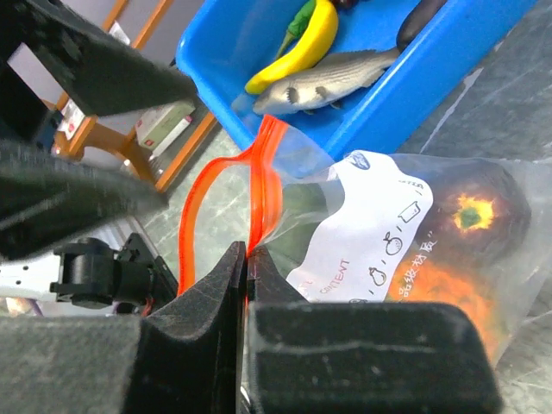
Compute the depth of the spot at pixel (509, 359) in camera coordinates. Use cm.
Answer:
30.2
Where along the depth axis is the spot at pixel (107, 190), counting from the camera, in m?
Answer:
0.148
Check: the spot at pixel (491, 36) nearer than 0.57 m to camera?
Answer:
yep
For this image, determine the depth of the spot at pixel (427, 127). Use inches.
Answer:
15.3
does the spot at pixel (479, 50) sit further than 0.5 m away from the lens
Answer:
nope
